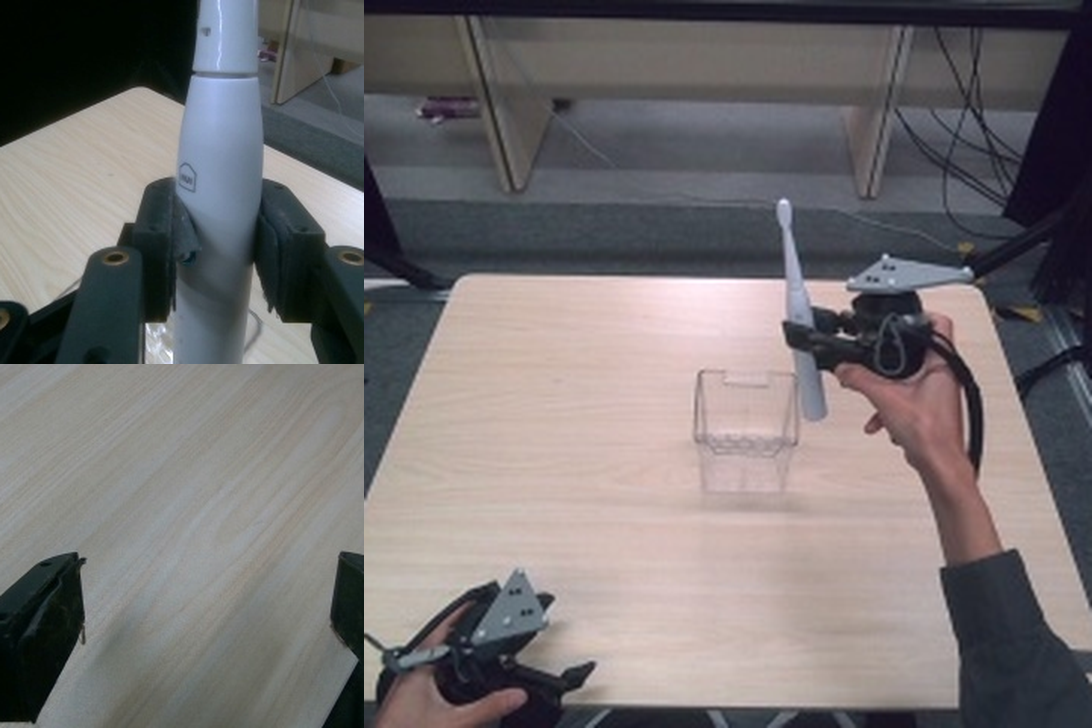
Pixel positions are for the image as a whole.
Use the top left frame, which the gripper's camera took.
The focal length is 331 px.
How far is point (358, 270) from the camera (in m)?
0.07
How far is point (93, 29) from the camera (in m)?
1.00
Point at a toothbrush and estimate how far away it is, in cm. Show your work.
Pixel: (219, 198)
Endpoints: (176, 180), (261, 183)
Size in pixels = sqrt((261 - 176)^2 + (183 - 180)^2) = 85 px
Real size: about 2.3 cm
Distance = focal length * real size / size in pixels = 331 * 2.3 / 85 = 9.0 cm
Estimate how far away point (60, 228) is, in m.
0.40
